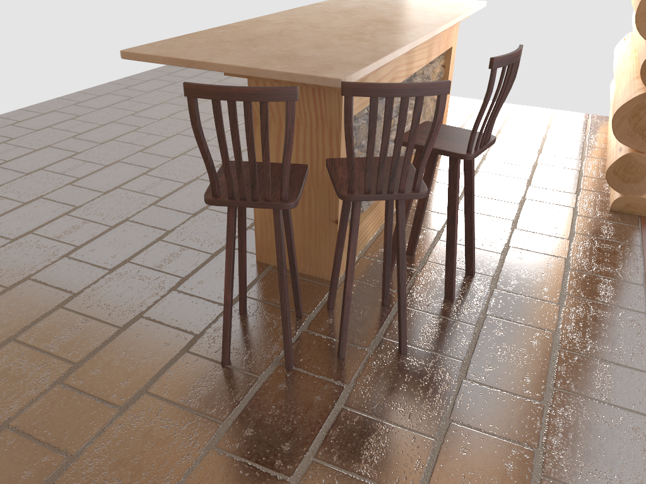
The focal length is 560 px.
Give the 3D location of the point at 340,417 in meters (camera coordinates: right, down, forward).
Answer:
(0.08, 0.74, 2.36)

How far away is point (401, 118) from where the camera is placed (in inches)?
81.9

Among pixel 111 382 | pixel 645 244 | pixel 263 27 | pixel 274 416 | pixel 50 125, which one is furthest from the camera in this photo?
pixel 50 125

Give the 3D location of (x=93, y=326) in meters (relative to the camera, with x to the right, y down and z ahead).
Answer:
(-1.17, 0.43, 2.86)

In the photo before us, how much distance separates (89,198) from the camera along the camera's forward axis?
417 cm

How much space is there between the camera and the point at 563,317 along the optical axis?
3001 millimetres

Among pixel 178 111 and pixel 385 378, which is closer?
pixel 385 378

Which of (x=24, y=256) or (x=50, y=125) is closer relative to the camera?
(x=24, y=256)

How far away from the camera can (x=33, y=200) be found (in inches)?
163

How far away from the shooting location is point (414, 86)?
2.01 metres

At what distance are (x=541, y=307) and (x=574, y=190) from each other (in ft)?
5.84

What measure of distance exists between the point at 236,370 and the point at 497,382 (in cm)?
120

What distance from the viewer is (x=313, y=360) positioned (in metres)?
2.67

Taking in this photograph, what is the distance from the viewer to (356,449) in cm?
222

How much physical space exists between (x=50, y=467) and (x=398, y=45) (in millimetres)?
2531

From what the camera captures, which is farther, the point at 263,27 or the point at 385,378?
the point at 263,27

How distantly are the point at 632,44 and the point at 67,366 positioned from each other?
5.55m

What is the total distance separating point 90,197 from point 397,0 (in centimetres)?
298

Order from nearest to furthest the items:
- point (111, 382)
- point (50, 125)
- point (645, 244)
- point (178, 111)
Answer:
point (111, 382) → point (645, 244) → point (50, 125) → point (178, 111)

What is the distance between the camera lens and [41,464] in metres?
2.13

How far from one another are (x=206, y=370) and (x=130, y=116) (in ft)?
13.5

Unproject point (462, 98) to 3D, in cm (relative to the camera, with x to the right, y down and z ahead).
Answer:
(170, -174, 680)

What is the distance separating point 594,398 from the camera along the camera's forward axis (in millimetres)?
2486
